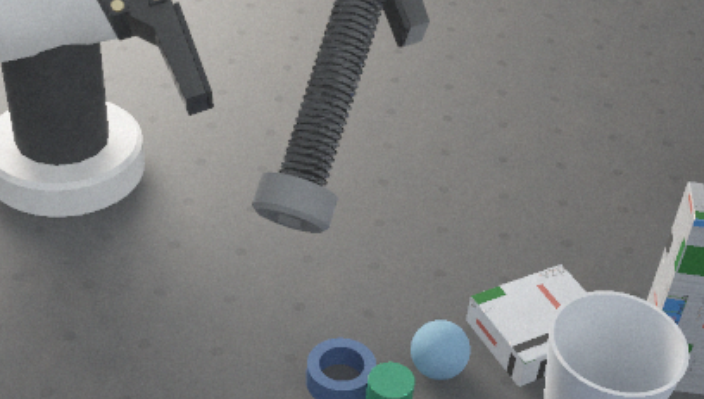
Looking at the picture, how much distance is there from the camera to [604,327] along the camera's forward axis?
29.29 inches

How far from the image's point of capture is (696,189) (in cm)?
71.7

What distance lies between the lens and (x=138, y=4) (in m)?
0.431

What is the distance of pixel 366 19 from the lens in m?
0.442

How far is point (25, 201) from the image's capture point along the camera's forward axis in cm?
88.9

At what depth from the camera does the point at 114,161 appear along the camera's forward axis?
904mm

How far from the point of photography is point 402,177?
96.9 cm
